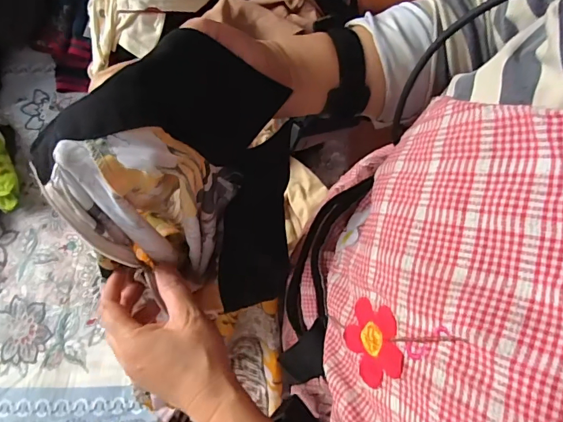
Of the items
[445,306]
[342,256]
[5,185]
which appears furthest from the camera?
[5,185]

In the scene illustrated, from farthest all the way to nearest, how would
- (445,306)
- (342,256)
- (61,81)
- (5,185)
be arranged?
(61,81)
(5,185)
(342,256)
(445,306)

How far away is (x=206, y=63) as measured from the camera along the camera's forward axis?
268 millimetres

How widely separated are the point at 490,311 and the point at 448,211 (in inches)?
1.93

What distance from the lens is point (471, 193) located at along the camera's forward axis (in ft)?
0.703

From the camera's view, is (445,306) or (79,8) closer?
(445,306)

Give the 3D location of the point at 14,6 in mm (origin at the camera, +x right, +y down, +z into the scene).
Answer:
(-505, -385, 772)

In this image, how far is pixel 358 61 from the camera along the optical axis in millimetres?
349

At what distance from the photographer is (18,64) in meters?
0.794

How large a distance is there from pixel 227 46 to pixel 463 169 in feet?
0.525

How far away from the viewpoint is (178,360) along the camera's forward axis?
32.9cm

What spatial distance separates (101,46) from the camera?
70.3 cm

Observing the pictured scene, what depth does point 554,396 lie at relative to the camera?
171 millimetres

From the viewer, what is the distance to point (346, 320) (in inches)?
10.49

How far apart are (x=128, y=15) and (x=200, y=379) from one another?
0.603 metres

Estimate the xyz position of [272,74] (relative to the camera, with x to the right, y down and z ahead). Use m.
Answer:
(-0.008, -0.099, 0.314)

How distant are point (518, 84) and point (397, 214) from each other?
8.2cm

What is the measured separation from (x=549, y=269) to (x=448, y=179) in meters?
0.060

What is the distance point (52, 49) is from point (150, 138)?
0.687 metres

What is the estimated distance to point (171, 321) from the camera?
1.139 ft

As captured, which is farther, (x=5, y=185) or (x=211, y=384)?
(x=5, y=185)

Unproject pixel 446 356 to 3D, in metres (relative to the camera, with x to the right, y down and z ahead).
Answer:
(0.072, 0.065, 0.204)
